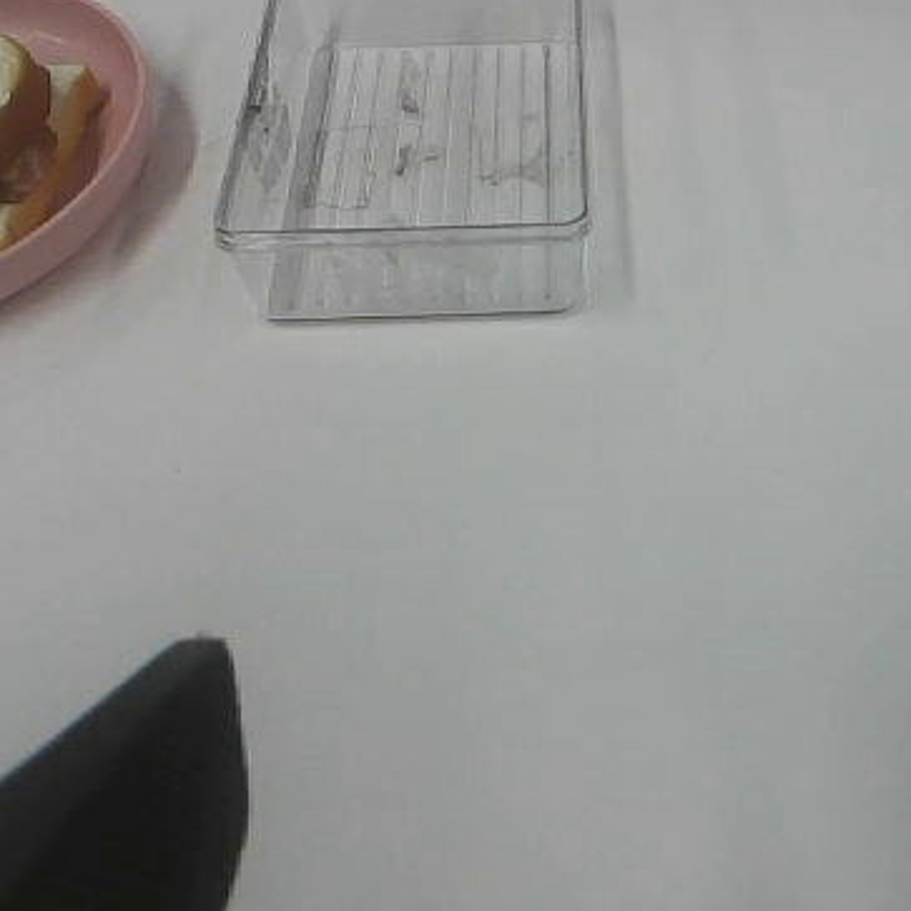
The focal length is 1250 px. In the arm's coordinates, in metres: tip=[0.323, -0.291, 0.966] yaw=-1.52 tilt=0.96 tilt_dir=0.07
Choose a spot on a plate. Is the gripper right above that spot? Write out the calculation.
Plate: pixel (81, 202)
Going straight down, the gripper lands: below the picture
Gap right in the picture ≈ -0.188 m
Gap up in the picture ≈ 0.284 m
Picture right, in the arm's axes = (cos(yaw), sin(yaw)) = (cos(-1.52), sin(-1.52)) = (0.051, -0.999)
Picture up, in the arm's axes = (-sin(yaw), cos(yaw)) = (0.999, 0.051)
Move = gap right · picture right + gap up · picture up = -0.188 · (0.051, -0.999) + 0.284 · (0.999, 0.051) = (0.274, 0.202) m
Goal = tip + move = (0.323, -0.291) + (0.274, 0.202) = (0.597, -0.089) m
Distance to move = √(0.274² + 0.202²) = 0.340 m
Lined up (within 0.02 m)? 0.340 ≥ 0.02, so no
